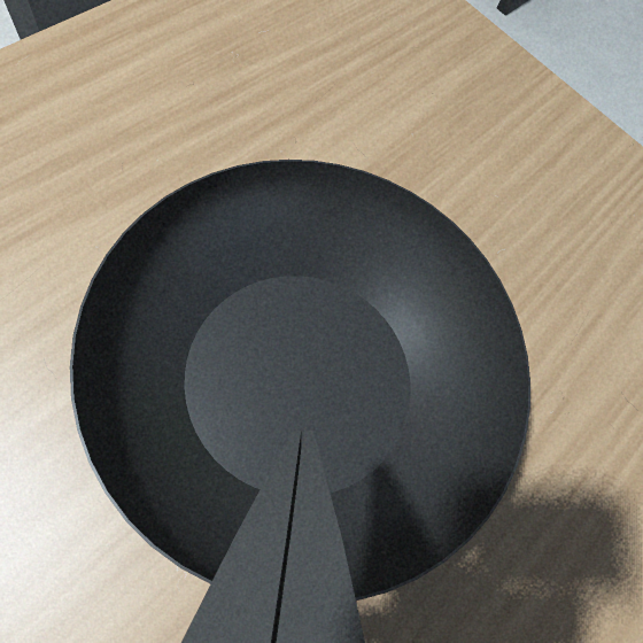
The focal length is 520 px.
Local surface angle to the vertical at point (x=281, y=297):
90 degrees
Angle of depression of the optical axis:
66 degrees
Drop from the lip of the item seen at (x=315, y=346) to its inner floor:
1.9 inches
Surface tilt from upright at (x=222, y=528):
45 degrees
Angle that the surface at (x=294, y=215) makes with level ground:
49 degrees
